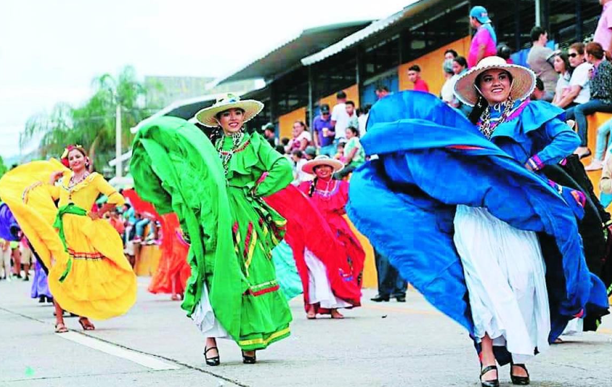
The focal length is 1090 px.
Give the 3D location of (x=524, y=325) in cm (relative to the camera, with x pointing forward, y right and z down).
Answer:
(609, 122, 74)

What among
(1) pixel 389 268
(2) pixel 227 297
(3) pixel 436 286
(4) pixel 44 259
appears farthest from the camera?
(1) pixel 389 268

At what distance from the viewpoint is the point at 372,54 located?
80.1ft

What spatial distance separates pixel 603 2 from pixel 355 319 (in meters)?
5.08

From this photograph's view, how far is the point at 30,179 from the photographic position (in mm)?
12887

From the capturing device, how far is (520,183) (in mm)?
6190

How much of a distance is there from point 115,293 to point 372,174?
225 inches

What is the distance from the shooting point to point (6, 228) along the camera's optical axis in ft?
49.0

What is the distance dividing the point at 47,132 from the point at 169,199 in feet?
177

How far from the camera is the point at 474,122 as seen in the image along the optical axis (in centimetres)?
675

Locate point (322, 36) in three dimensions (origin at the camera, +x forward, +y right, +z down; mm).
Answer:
(25666, 398, -3670)

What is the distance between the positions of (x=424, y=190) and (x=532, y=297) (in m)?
0.87

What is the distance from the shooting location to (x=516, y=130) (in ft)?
21.1

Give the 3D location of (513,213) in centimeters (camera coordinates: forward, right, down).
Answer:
(614, 116, 11)

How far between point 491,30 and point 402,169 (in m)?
8.14

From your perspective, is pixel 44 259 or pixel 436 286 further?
pixel 44 259

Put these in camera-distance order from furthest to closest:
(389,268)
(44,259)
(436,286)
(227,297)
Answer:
1. (389,268)
2. (44,259)
3. (227,297)
4. (436,286)

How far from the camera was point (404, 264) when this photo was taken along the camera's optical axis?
6365 mm

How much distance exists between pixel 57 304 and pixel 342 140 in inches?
338

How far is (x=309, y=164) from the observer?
13.2m

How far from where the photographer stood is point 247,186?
8274mm

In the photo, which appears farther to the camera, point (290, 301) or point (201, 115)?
point (290, 301)

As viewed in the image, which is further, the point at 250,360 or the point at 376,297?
the point at 376,297
